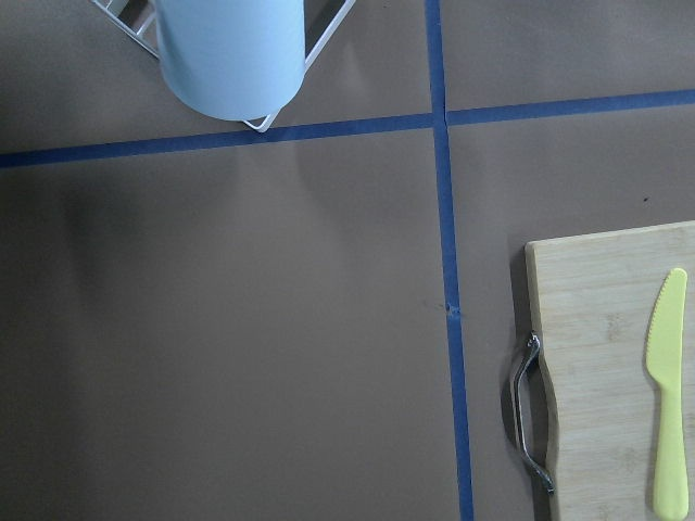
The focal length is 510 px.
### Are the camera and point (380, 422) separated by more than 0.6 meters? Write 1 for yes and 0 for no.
0

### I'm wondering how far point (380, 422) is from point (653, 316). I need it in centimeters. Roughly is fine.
20 centimeters

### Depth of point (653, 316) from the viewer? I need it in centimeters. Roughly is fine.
33 centimeters

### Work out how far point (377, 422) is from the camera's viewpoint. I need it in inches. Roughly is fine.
14 inches

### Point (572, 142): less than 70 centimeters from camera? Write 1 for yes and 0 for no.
1

